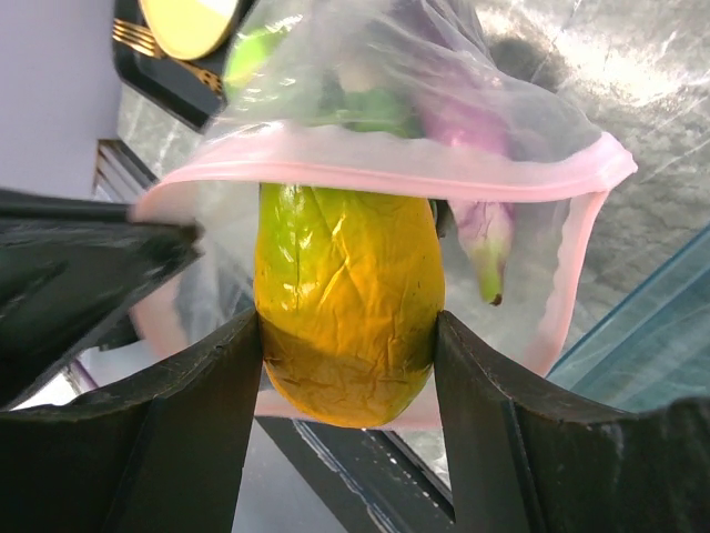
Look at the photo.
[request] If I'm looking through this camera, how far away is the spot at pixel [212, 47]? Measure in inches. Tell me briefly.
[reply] The camera is separated from the spot at pixel [212, 47] by 17.0 in.
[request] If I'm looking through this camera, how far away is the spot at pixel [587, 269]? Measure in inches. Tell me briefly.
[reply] The camera is separated from the spot at pixel [587, 269] by 10.4 in.
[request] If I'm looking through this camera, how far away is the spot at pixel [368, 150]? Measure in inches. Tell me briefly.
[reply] The camera is separated from the spot at pixel [368, 150] by 4.3 in.
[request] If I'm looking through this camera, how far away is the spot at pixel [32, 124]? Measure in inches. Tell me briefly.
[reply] The camera is separated from the spot at pixel [32, 124] by 22.2 in.
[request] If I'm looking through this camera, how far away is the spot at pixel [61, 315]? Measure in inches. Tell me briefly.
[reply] The camera is separated from the spot at pixel [61, 315] by 5.2 in.
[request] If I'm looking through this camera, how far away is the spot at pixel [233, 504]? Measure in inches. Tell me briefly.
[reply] The camera is separated from the spot at pixel [233, 504] by 4.5 in.
